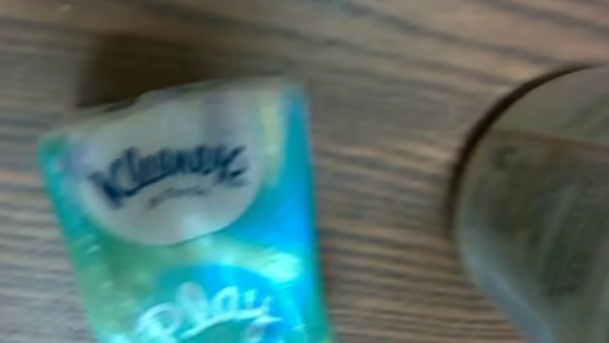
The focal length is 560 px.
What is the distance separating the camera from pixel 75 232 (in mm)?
99

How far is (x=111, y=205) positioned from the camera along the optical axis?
9.7 centimetres

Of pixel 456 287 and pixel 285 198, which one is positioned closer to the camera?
pixel 285 198

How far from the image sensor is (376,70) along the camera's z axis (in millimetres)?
130

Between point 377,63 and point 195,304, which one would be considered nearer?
point 195,304

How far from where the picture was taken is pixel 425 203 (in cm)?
14.3

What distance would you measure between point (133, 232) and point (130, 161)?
0.044ft

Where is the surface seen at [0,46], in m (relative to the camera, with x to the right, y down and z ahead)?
(-0.065, -0.027, 0.113)

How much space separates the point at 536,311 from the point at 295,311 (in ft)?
0.15

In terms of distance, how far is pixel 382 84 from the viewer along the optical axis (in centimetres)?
13.2

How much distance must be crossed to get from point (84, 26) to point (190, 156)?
1.68 inches

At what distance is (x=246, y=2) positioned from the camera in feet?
0.40

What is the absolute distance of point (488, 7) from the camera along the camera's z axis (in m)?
0.13

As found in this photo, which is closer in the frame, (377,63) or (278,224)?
(278,224)

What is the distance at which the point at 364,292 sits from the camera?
0.15m

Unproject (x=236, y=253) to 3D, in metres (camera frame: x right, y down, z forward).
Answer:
(-0.013, 0.015, 0.102)

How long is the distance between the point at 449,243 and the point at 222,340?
69mm
